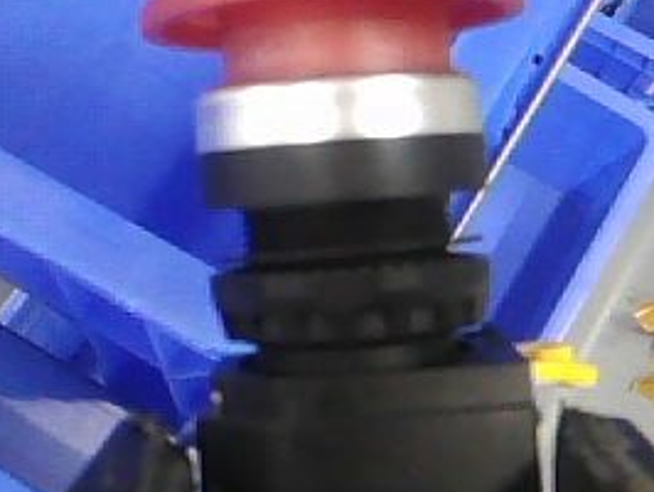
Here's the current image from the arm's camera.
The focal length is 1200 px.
Q1. does pixel (507, 43) sit closer to the lens than pixel (232, 473) does
a) Yes
b) No
A1. b

Q2. Which is farther away in this picture, pixel (404, 394) or pixel (497, 230)?
a) pixel (404, 394)
b) pixel (497, 230)
A2. b

Q3. How far back from the lens is pixel (374, 370)?
a) 11.4 cm
b) 5.9 cm
A3. a

